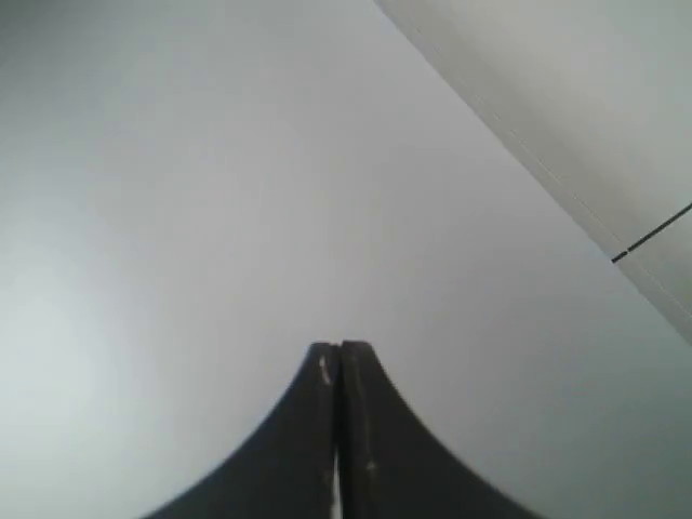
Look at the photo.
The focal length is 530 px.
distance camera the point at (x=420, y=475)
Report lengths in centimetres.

7 cm

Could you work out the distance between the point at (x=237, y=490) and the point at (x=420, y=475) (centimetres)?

2 cm

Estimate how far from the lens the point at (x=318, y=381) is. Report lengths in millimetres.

97 mm

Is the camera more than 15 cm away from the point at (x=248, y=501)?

No

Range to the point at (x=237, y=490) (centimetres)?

6 cm

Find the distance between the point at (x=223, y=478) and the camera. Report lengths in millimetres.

67 mm

